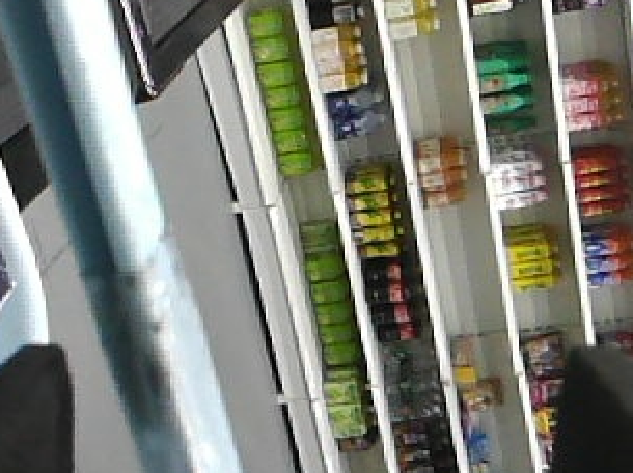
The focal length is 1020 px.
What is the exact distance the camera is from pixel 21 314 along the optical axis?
284 mm

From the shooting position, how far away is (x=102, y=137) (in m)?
0.10

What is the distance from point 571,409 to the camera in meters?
0.11

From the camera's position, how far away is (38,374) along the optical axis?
106 millimetres

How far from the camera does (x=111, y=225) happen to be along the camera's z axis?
10.8 centimetres

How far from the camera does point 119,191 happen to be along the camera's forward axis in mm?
108

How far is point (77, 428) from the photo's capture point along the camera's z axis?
0.11 metres

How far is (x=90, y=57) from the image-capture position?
105mm

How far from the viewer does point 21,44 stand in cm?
10.4
